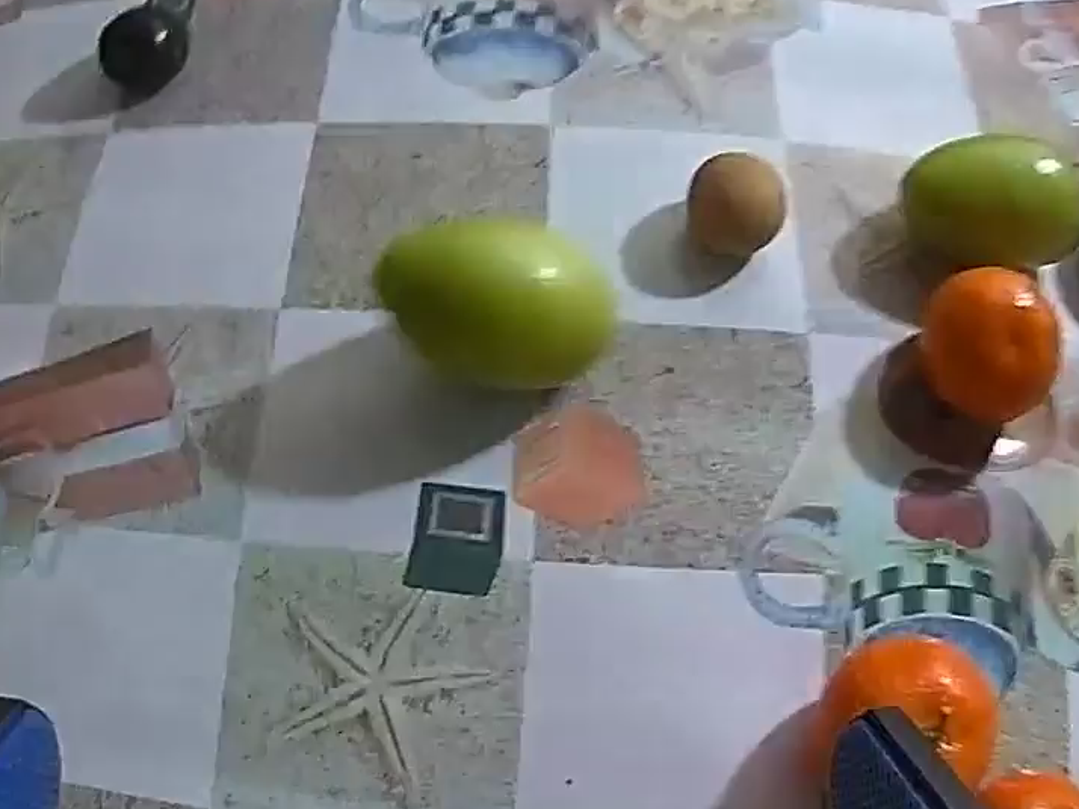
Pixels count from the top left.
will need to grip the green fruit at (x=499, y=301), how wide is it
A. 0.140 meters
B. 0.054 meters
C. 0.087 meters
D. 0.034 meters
D. 0.034 meters
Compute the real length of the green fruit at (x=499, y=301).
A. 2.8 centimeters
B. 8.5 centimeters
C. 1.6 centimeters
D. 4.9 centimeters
D. 4.9 centimeters
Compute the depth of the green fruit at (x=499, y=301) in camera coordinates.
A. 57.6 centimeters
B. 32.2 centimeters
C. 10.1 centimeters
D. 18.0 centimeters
D. 18.0 centimeters
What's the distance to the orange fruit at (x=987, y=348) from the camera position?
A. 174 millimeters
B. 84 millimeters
A. 174 millimeters
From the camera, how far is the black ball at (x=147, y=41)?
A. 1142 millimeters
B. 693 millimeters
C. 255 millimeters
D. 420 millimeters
C. 255 millimeters
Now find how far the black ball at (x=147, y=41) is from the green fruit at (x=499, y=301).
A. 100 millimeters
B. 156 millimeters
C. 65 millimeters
B. 156 millimeters
